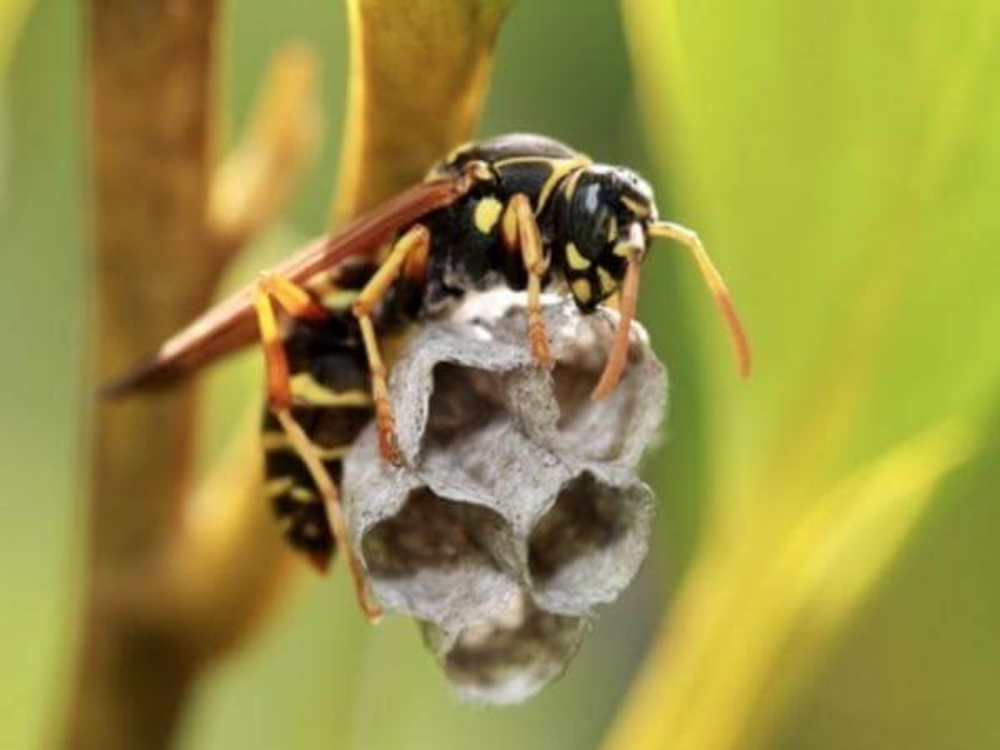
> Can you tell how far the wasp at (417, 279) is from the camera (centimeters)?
approx. 10.5 cm
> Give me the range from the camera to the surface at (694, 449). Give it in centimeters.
approx. 12.2 cm
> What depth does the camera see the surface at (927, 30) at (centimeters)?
approx. 10.0 cm
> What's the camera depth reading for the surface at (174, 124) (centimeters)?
approx. 10.0 cm
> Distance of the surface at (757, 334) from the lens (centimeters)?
approx. 11.0 cm
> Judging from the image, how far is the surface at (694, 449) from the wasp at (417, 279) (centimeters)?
approx. 2.1 cm
